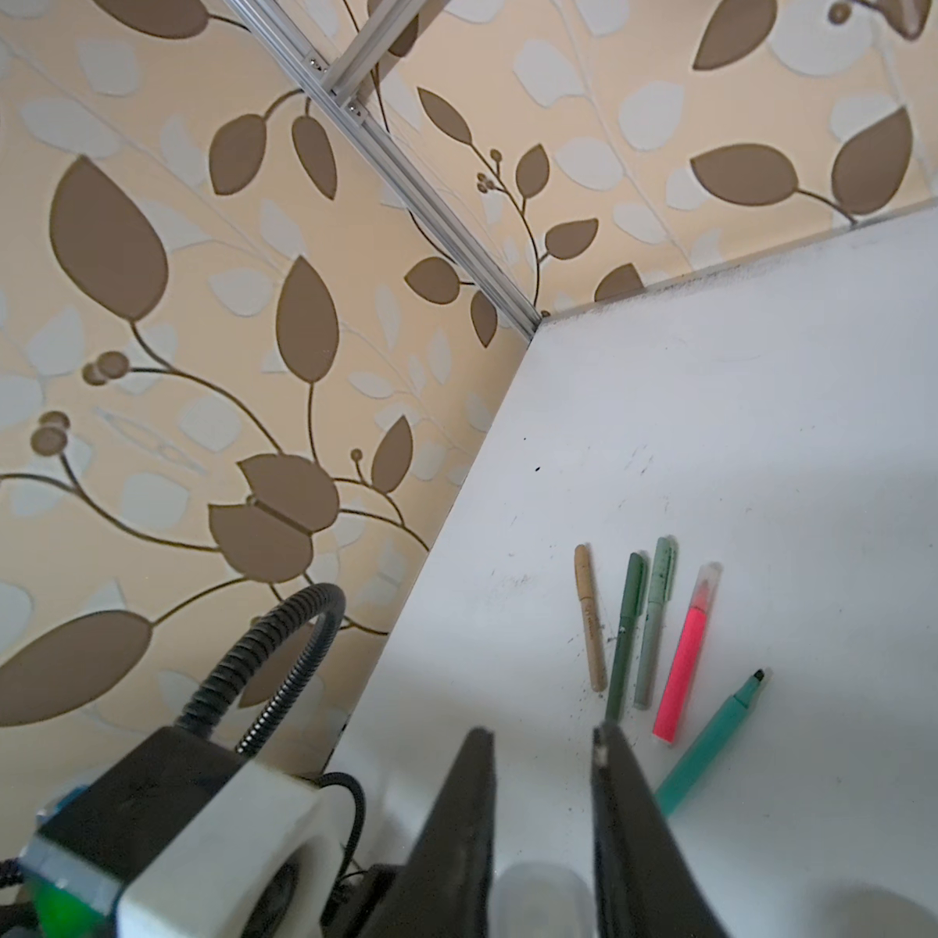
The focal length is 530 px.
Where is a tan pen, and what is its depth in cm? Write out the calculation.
Position in the image: (583, 552)
Edge pixels: (580, 545), (600, 691)
Span in pixels = √((600 - 580)² + (691 - 545)²) = 147 px
True span ≈ 13.5 cm
Depth = focal length × true span / span in pixels = 530 × 13.5 / 147 = 48.7 cm
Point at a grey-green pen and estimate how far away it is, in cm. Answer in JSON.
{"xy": [661, 574], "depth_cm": 45.9}
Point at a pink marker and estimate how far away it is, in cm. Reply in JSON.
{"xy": [688, 653], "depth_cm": 40.4}
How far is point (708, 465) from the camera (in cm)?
50.0
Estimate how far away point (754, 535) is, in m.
0.433
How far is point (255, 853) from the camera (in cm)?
9.8
